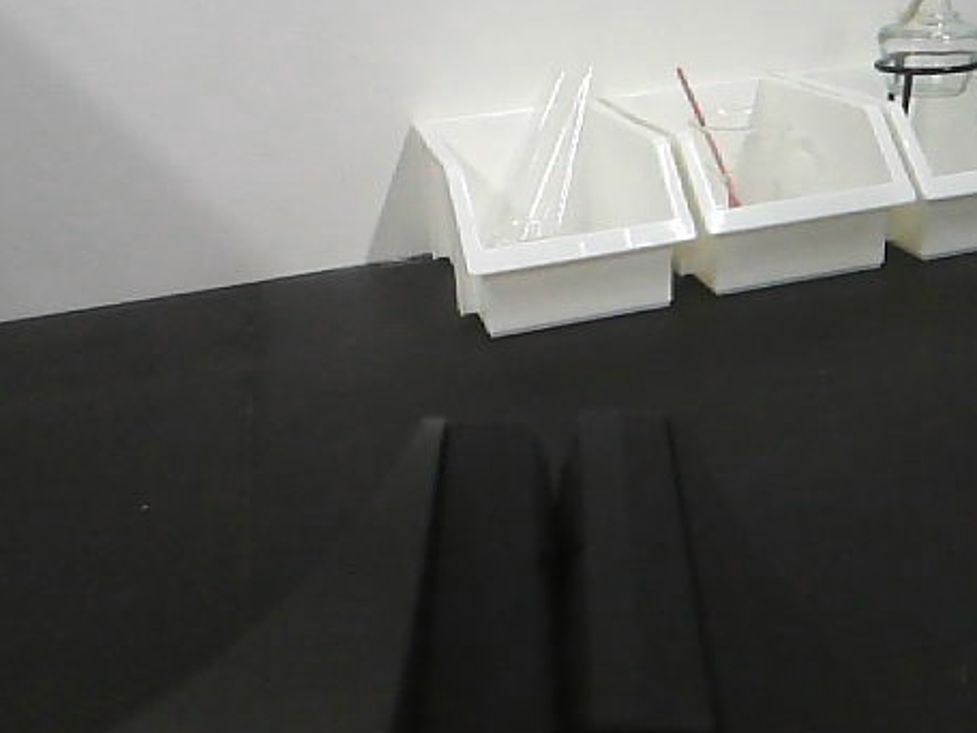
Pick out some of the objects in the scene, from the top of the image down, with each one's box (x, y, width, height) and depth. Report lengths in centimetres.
white plastic bin: [611, 79, 304, 215], 80.7 cm
white plastic bin: [416, 105, 278, 231], 76.4 cm

